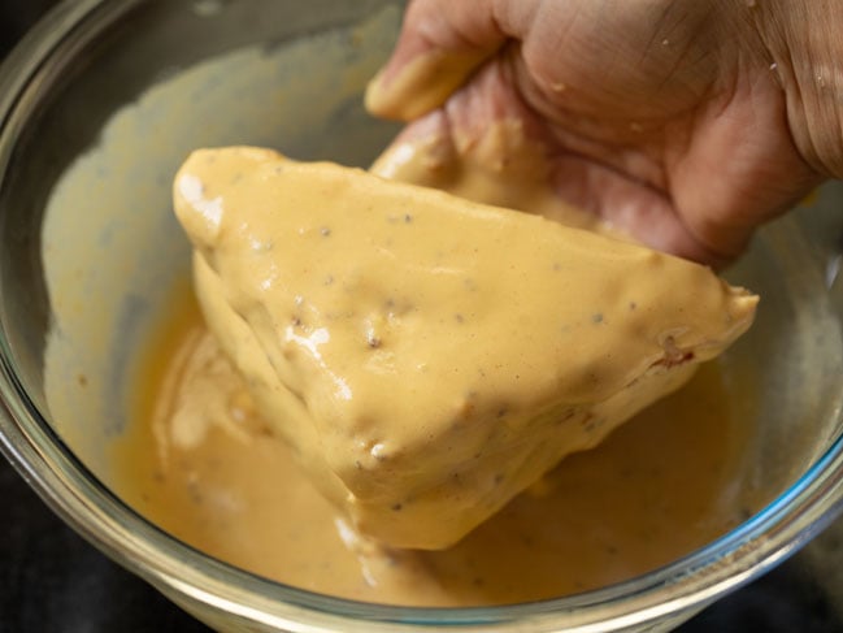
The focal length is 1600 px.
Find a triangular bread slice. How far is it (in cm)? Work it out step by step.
Position in the image: (435, 332)
Edge pixels: (198, 277), (677, 386)
Size in the image = sqrt((677 - 198)^2 + (386 - 277)^2) = 491 px
Actual size: about 11.3 cm
Distance = focal length * actual size / size in the image = 1600 * 11.3 / 491 = 36.8 cm
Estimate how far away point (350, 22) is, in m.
0.485
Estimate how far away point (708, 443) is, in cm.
44.8
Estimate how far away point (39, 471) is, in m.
0.358
